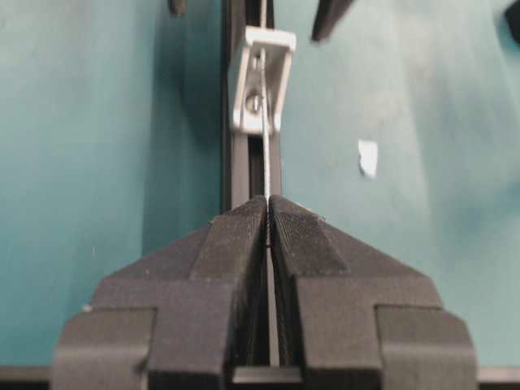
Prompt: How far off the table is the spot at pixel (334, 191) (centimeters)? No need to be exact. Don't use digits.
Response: Zero centimetres

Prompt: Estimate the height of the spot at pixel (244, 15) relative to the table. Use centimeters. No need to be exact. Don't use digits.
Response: Four centimetres

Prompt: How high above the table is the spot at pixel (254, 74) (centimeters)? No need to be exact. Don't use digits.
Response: Five centimetres

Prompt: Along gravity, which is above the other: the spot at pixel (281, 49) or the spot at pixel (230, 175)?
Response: The spot at pixel (281, 49)

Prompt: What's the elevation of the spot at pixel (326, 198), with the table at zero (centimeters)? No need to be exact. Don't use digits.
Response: Zero centimetres

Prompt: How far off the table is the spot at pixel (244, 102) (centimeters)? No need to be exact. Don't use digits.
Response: Four centimetres

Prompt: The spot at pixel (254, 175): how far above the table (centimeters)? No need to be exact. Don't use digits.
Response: Three centimetres

